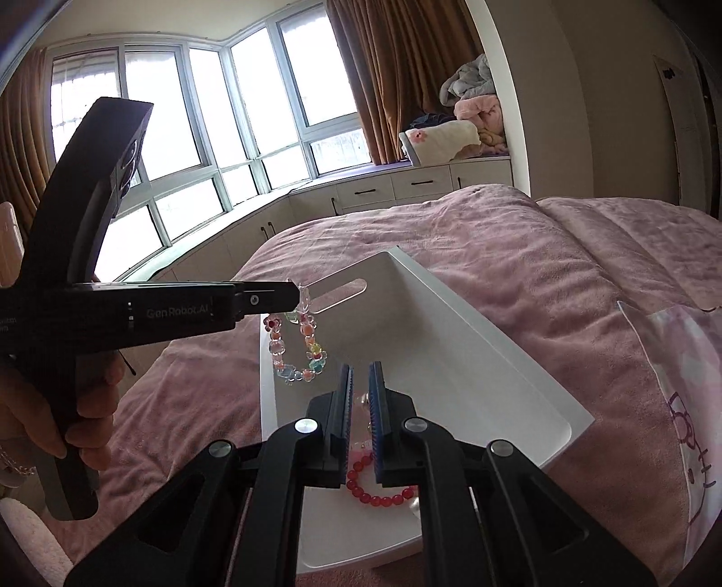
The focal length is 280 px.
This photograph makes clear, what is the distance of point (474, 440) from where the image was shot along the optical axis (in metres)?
0.206

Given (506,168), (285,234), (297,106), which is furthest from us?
(297,106)

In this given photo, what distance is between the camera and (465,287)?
373mm

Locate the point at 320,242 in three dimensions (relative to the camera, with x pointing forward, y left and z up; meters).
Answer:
(0.691, 0.102, 0.146)

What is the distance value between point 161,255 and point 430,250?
1487mm

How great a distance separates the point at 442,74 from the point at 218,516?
2.288 m

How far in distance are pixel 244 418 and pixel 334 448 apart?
277 millimetres

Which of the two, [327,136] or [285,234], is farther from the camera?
[327,136]

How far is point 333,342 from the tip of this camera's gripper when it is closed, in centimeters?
24.4

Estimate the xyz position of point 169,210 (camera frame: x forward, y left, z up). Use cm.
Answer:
(150.6, 131.2, 61.7)

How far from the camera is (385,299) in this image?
0.362 m

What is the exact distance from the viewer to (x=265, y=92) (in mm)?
1896

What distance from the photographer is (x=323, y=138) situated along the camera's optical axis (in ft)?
6.691

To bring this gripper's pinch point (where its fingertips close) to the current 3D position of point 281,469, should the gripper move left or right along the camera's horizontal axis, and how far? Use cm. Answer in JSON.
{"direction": "left", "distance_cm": 2.1}

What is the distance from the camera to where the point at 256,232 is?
1.457 meters

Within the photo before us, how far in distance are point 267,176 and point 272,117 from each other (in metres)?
0.595

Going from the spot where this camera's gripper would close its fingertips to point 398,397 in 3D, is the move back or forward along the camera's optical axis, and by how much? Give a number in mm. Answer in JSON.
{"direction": "back", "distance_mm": 32}

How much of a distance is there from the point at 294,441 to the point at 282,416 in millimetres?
135

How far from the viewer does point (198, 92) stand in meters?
1.538

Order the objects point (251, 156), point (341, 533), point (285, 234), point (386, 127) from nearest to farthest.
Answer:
1. point (341, 533)
2. point (285, 234)
3. point (386, 127)
4. point (251, 156)

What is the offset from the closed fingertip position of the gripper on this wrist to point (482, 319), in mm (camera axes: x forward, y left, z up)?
(61, -89, 23)

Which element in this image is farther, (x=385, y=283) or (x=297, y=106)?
(x=297, y=106)

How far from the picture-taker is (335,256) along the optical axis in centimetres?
60.3

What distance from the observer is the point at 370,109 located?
1693 millimetres

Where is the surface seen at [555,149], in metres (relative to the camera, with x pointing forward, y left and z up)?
(0.911, -0.907, 0.701)

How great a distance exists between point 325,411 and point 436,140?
1606 mm

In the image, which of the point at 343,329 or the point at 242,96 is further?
the point at 242,96
